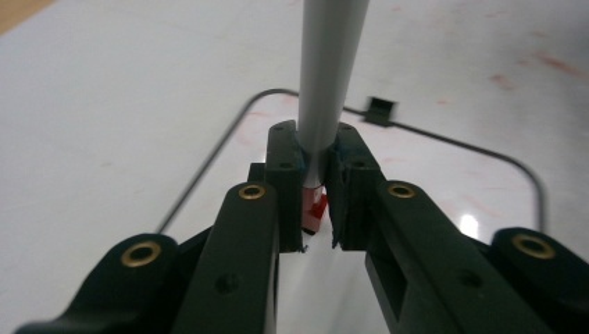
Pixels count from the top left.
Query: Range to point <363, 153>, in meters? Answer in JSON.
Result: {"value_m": 0.087}
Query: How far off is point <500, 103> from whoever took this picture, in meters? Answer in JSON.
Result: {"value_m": 0.185}
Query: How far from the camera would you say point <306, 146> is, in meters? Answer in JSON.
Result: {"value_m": 0.091}
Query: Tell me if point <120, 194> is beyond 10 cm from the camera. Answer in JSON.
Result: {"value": true}
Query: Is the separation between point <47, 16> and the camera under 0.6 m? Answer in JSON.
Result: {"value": true}
